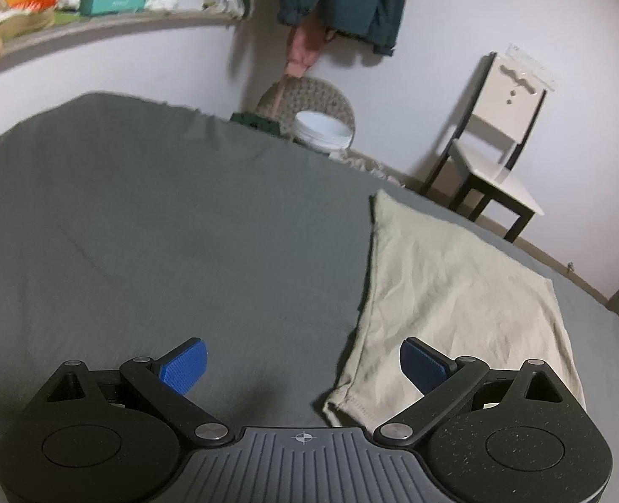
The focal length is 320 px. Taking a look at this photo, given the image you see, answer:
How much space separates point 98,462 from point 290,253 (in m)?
0.295

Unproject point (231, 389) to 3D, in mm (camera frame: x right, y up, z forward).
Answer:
(-56, -99, 209)

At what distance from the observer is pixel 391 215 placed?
0.458 m

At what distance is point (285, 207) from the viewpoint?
0.388 metres

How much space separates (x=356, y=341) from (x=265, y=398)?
104 millimetres

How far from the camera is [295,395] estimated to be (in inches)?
8.78

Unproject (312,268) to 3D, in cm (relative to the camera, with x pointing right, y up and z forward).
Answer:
(0.3, -1.7, 32.9)

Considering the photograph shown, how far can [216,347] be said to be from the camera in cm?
22.9

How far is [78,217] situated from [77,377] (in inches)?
10.52

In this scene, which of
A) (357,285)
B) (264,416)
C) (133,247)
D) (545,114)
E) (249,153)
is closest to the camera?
(264,416)

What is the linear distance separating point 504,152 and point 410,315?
1.451 m

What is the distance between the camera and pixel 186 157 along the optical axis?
398 millimetres

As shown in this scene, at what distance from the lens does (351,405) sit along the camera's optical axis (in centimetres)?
22.7

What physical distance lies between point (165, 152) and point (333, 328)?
323 millimetres

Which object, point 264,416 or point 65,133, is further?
point 65,133

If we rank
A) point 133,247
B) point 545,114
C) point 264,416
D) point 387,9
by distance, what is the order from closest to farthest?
point 264,416, point 133,247, point 387,9, point 545,114

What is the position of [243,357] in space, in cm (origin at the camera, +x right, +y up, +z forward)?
(-5.1, -8.2, 23.1)

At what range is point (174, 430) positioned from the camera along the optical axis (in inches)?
2.33

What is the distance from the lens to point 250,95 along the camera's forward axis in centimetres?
134.8

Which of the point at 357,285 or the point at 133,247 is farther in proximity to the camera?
the point at 357,285

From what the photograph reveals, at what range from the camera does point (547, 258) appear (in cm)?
166.1

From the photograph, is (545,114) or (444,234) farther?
(545,114)

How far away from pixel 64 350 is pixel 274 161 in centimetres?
38.0
